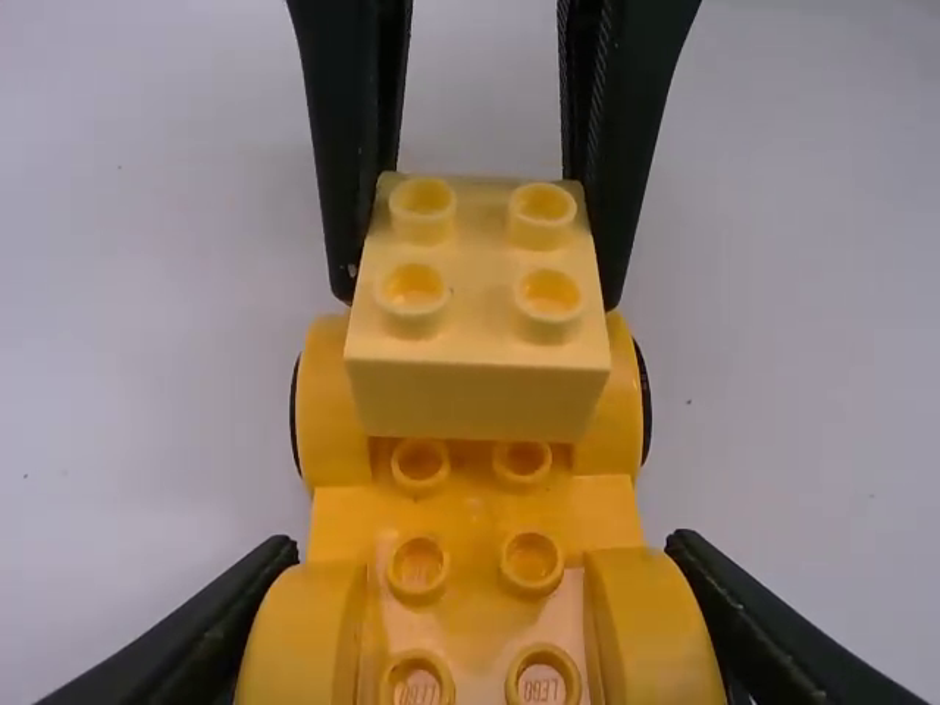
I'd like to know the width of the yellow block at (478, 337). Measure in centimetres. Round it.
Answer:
3 cm or so.
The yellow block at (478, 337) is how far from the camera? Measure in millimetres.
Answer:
The depth is 71 mm.
